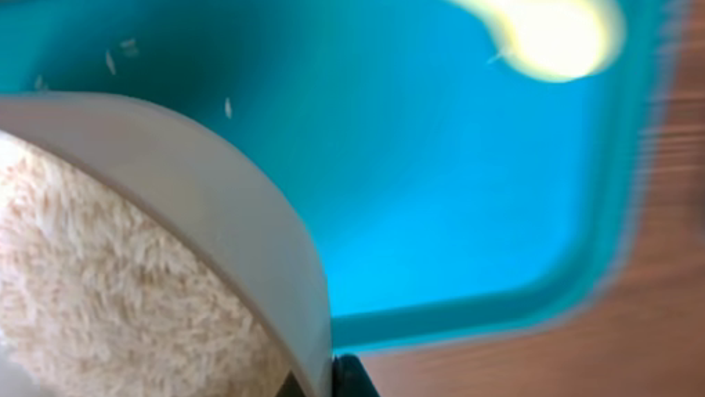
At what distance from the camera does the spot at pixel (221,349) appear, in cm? Approximately 11.5 cm
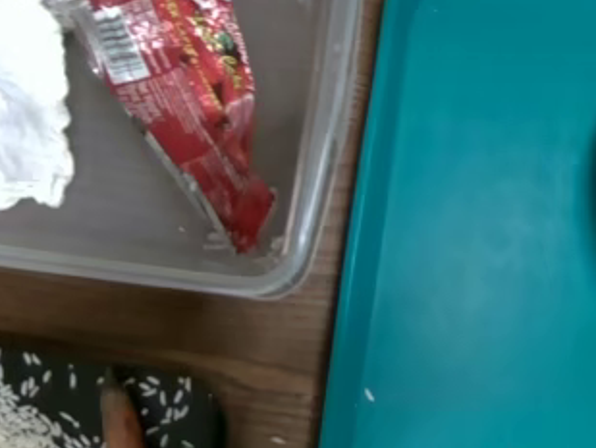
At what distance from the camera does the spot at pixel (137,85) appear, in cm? Approximately 28.6 cm
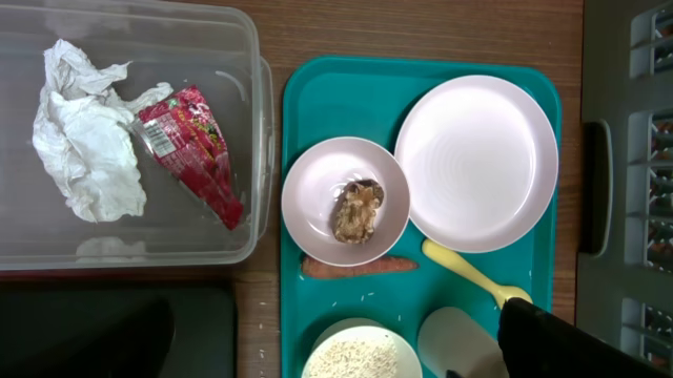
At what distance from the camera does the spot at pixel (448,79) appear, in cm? Approximately 37.0 cm
